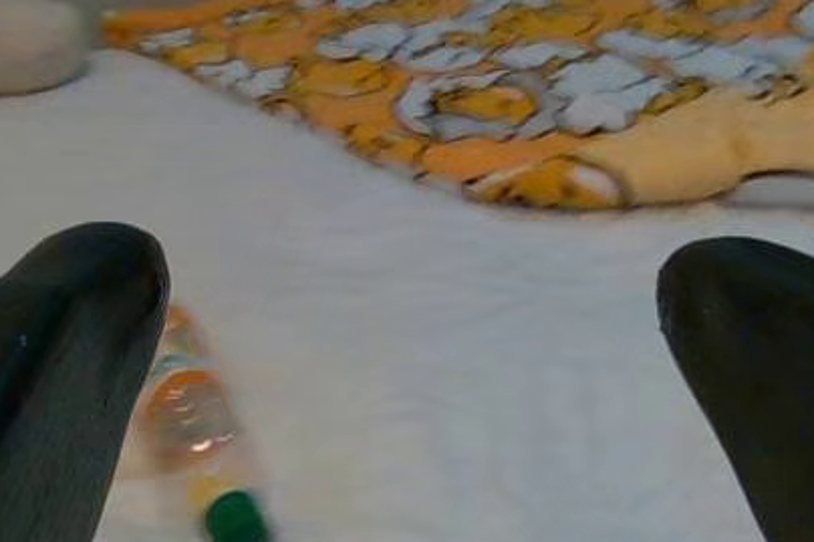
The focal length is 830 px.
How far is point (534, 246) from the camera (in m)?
0.619
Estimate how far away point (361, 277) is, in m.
0.604
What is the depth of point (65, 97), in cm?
104.4
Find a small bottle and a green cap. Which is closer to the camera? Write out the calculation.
Small bottle: pixel (190, 430), depth ≈ 44.2 cm
Green cap: pixel (234, 520), depth ≈ 38.3 cm
Comparison: 38.3 < 44.2
Closer to the camera: green cap
